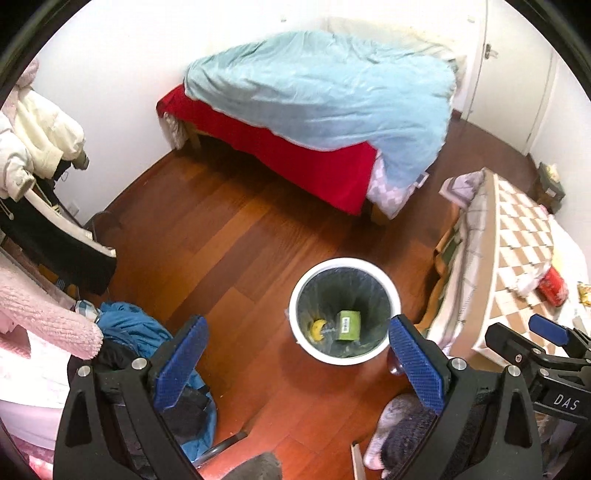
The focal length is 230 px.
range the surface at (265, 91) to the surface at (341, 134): 13.4 in
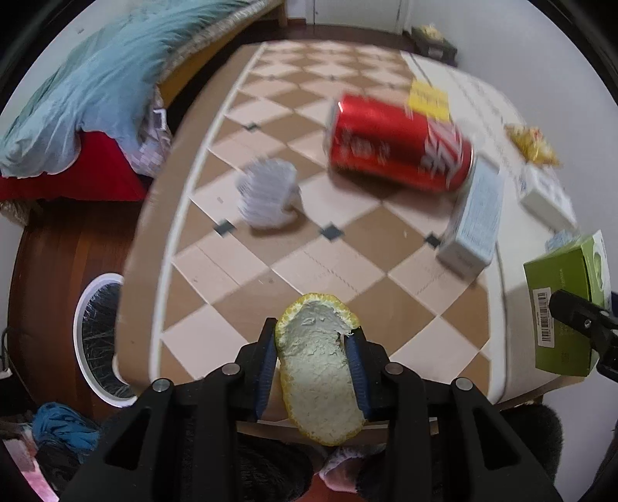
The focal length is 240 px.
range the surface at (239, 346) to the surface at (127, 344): 4.1 in
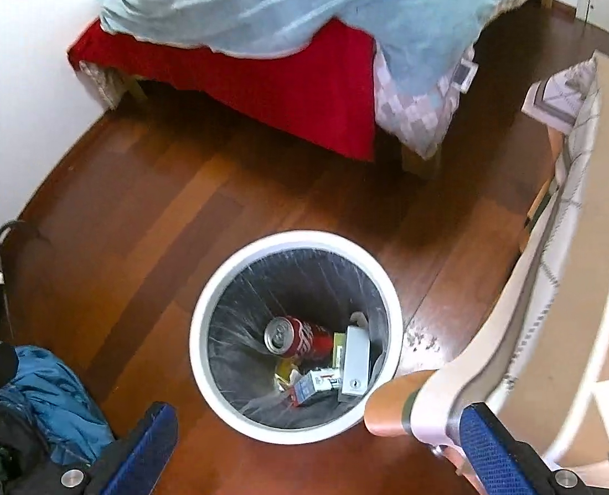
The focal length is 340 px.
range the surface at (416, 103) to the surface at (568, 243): 15.7 in
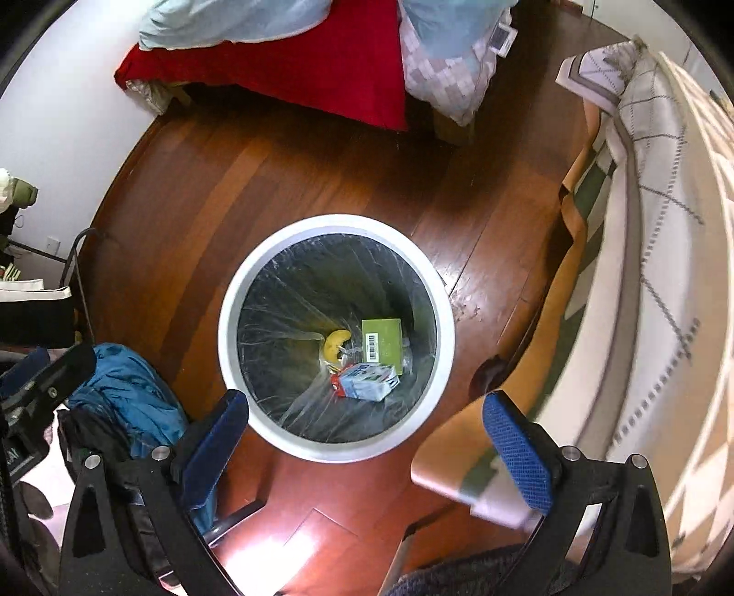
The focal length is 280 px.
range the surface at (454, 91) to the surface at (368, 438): 19.2 in
